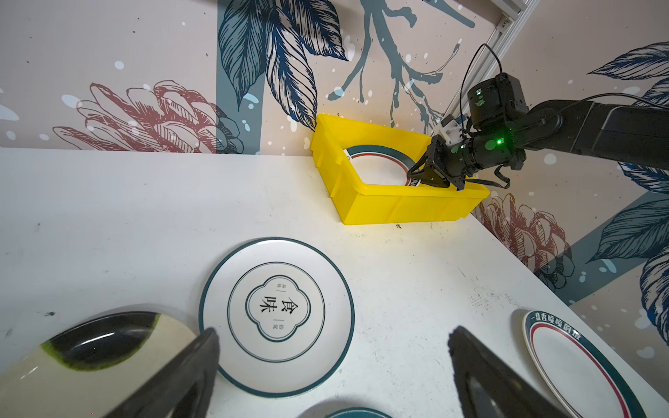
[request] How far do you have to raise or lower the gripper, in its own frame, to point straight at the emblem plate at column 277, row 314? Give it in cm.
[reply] Move the gripper 15.1 centimetres down.
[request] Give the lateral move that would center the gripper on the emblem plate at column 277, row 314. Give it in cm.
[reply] Around 6.5 centimetres left.
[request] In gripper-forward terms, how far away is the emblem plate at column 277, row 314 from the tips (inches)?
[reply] It's 5.4 inches.
